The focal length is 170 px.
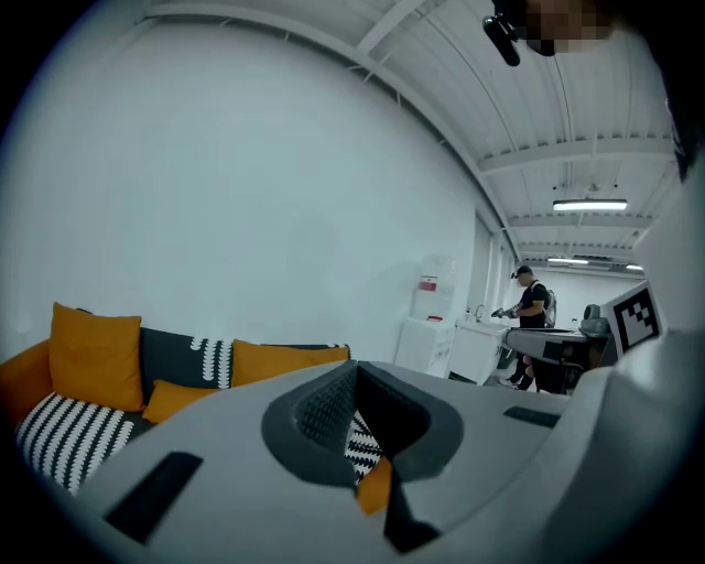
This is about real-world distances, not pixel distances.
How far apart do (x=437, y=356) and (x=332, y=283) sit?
0.853 m

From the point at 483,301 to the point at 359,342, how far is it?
3.271 metres

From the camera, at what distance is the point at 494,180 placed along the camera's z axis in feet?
6.251

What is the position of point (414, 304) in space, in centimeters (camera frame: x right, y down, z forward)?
(45.7, 19.4, 123.8)

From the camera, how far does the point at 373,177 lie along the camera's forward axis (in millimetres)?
1015

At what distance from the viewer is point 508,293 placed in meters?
3.905

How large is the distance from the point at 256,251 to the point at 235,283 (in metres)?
0.175

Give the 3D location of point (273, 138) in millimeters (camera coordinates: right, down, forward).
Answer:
(-425, -736, 663)

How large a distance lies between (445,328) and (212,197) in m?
1.498

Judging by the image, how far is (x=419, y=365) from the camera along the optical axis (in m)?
1.018

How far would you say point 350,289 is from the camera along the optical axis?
0.989m

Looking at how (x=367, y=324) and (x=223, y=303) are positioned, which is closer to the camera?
(x=223, y=303)

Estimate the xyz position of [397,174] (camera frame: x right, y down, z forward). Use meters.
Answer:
(0.315, -0.794, 1.123)

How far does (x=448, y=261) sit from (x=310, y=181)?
1.033 m

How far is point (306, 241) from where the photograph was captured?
827mm

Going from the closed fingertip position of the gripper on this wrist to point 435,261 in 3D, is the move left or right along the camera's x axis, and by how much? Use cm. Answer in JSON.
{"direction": "right", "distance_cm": 56.9}

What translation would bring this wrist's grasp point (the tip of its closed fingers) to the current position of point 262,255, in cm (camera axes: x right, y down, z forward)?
(-44.1, -16.8, 60.8)

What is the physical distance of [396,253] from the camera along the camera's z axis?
1.165 metres

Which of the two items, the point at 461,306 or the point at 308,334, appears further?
the point at 461,306

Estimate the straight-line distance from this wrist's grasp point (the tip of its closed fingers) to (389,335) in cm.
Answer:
116.7

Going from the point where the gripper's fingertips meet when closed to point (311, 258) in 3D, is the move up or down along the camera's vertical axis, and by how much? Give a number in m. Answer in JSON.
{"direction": "up", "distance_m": 0.163}

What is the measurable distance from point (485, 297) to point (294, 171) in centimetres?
400.1

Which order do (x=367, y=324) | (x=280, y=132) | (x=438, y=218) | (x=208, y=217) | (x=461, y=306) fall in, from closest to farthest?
(x=208, y=217) < (x=280, y=132) < (x=367, y=324) < (x=438, y=218) < (x=461, y=306)

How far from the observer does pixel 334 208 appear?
889mm

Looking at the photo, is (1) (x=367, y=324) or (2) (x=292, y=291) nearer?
(2) (x=292, y=291)

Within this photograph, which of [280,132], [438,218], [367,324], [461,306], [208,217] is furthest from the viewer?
[461,306]

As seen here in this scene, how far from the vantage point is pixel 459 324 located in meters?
1.755
